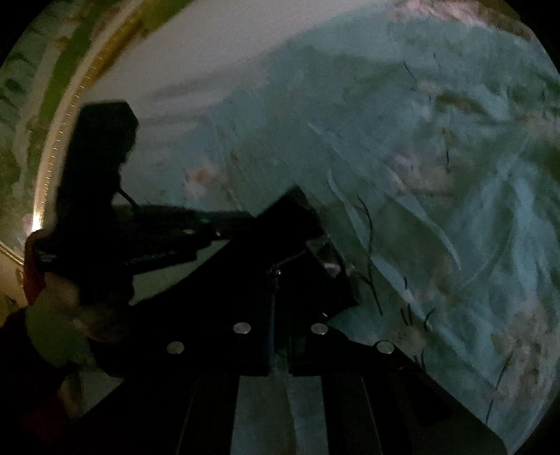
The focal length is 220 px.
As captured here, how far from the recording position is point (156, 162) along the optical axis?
0.476m

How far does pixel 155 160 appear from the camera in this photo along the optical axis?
0.470 metres

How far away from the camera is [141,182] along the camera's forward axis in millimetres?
494

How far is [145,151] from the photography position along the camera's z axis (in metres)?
0.445
